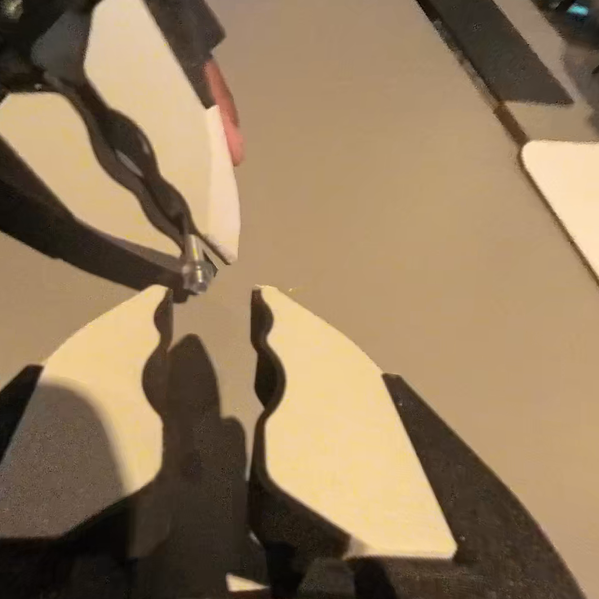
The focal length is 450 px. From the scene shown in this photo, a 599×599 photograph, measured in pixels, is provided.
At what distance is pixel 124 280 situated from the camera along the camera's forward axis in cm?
19.4

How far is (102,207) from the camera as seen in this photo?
0.150 meters

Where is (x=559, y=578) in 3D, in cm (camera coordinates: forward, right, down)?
(6.4, 3.2, 3.6)

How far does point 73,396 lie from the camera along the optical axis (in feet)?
0.251

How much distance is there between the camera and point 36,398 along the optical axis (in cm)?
7.5

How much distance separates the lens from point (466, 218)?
1.059ft

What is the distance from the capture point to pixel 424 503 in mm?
70

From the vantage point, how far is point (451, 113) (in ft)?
1.256

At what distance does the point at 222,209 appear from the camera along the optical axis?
0.160 metres

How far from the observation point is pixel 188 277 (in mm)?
144
